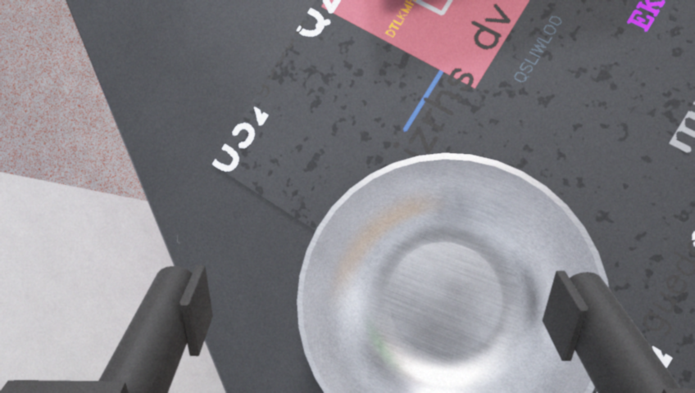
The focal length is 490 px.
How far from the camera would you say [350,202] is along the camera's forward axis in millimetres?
281

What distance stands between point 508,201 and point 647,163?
91 mm

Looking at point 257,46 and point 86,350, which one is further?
point 86,350

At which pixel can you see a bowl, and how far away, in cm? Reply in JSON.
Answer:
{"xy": [441, 282], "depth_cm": 30.1}

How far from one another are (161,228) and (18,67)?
1490 millimetres

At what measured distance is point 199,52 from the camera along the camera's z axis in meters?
0.352

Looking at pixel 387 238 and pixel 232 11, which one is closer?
pixel 387 238

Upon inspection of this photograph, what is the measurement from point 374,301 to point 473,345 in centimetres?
6.4

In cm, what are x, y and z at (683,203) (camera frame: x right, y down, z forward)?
(19.8, 0.4, 28.8)

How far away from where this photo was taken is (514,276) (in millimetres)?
294

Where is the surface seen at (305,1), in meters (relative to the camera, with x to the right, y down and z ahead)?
(-0.030, -0.137, 0.344)

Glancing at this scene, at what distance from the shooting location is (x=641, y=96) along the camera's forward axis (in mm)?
299

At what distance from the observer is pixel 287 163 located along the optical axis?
330mm

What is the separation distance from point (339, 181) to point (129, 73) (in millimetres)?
177

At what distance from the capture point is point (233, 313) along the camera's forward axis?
1.066 feet

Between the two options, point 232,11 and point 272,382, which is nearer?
point 272,382

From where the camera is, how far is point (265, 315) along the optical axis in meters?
0.321

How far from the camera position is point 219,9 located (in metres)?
0.354
